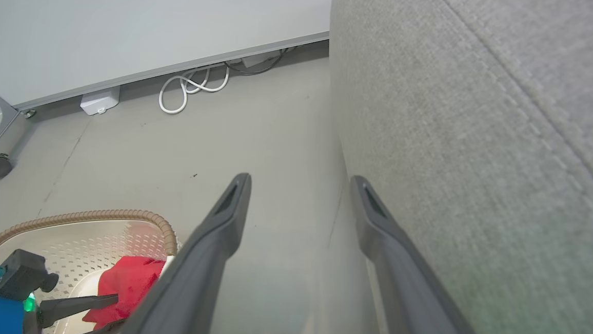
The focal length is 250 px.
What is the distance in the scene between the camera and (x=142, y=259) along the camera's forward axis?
35.4 centimetres

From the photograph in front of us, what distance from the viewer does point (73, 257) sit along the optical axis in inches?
14.13

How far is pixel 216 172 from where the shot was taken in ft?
1.68

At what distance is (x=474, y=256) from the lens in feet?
0.28

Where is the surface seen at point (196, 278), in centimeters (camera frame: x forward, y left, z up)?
(6.4, 2.6, -2.9)

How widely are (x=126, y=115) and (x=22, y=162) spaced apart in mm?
292

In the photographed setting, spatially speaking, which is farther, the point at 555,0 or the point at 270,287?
the point at 270,287

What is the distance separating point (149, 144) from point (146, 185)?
12.1cm

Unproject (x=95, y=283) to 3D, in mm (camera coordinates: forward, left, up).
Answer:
(400, 328, -190)

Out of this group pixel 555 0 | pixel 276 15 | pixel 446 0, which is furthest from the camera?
pixel 276 15

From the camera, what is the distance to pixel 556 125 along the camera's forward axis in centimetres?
7.1

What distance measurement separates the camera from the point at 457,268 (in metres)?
0.09

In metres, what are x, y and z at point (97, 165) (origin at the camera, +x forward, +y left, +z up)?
(0.580, 0.461, 0.004)

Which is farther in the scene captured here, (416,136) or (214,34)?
(214,34)

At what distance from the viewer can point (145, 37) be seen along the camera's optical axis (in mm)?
566

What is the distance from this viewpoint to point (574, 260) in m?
0.06

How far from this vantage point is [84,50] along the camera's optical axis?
56.9cm

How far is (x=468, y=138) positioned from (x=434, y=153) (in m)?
0.02

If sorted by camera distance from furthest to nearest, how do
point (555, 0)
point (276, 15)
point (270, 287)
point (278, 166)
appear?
point (276, 15)
point (278, 166)
point (270, 287)
point (555, 0)

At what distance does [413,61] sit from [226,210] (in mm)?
117

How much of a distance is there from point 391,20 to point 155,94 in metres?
0.72

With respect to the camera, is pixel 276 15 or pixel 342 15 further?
pixel 276 15

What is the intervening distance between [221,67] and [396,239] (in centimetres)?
75.8
